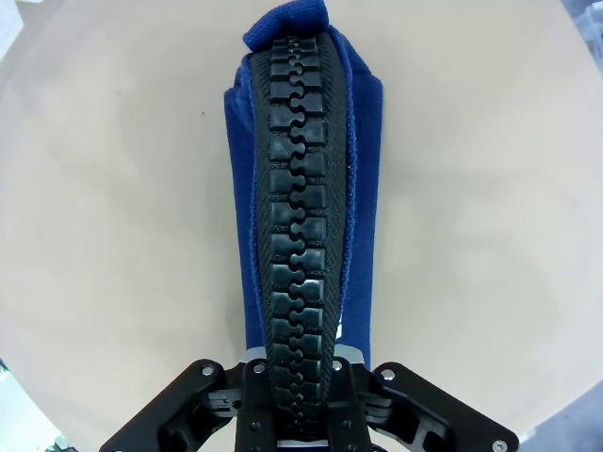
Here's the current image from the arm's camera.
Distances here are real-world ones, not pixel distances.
**If I drew a straight line from the point at [197, 85] to the point at [24, 253], how long would it be?**
201 millimeters.

**Measure the point at [325, 167] to the point at [321, 346], straight line.**
44 millimeters.

**Which sits in front relative to the camera, the point at [24, 253] or the point at [476, 167]?**
The point at [476, 167].

**the depth at the point at [325, 167]?**
75 millimeters.

**Distance of the point at [197, 85] from the lens?**
168 millimeters.

**How far is the point at [321, 346] from me, looking through this camera?**
83 millimeters.

**What's the distance to the point at [537, 221] from the camera position?**
166 millimeters.

